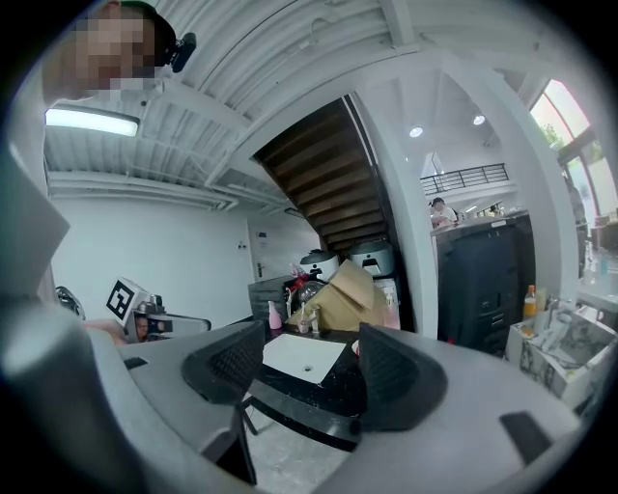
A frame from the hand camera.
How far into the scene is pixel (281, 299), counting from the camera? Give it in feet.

around 3.9 feet

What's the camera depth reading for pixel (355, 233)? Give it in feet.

around 9.0 feet

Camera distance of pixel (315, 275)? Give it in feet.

around 5.8 feet

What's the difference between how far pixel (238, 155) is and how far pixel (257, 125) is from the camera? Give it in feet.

around 1.1 feet

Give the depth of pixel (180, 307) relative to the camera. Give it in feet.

around 5.3 feet

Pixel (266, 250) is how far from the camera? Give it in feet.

around 10.9 feet

